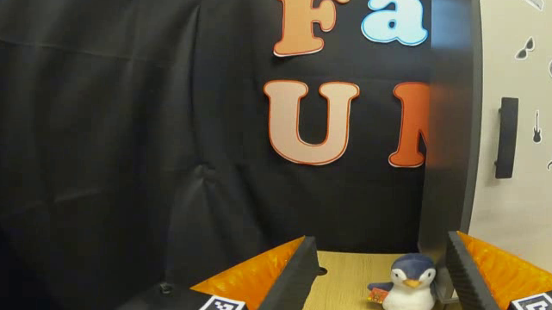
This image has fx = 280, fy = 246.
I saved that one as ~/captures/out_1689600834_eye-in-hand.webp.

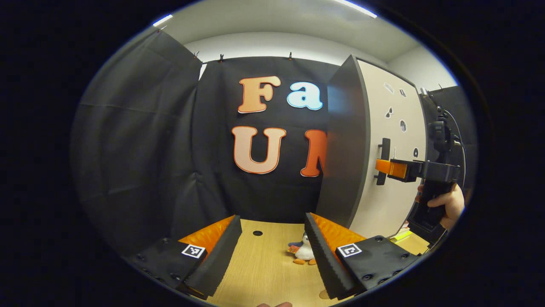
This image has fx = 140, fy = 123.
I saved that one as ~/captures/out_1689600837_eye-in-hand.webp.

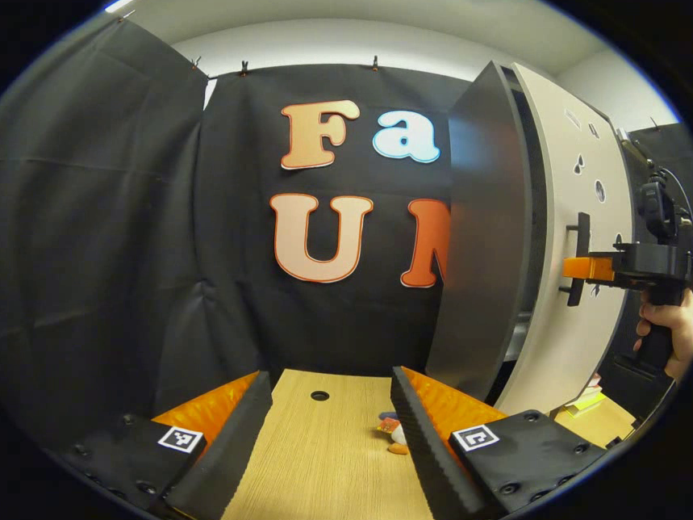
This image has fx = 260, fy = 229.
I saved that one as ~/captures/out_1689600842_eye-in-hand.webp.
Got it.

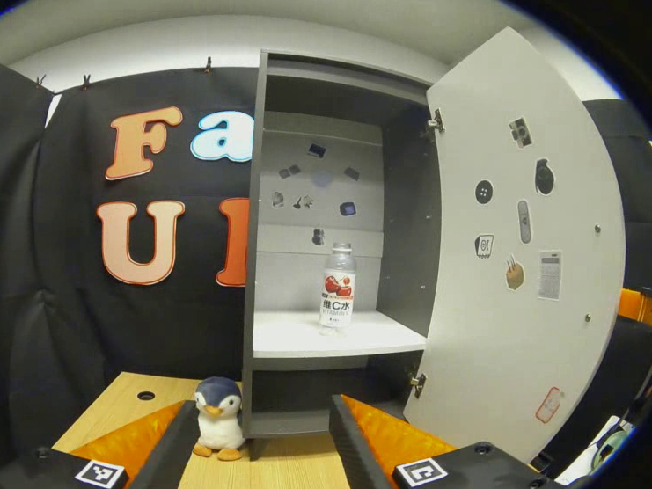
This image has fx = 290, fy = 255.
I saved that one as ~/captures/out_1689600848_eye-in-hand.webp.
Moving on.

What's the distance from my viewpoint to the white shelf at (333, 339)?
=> 50.4cm
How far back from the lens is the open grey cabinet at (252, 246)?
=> 40.9cm
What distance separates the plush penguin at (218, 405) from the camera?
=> 43.4cm
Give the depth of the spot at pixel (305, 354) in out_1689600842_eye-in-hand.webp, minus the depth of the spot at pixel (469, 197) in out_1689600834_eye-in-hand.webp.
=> 48.1cm
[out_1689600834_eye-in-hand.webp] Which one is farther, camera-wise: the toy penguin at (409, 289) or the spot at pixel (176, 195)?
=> the spot at pixel (176, 195)
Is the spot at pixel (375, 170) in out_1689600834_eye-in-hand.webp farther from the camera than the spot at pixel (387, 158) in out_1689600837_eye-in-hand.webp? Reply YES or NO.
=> YES
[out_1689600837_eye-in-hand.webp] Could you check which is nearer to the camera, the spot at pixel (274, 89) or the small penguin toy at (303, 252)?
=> the small penguin toy at (303, 252)
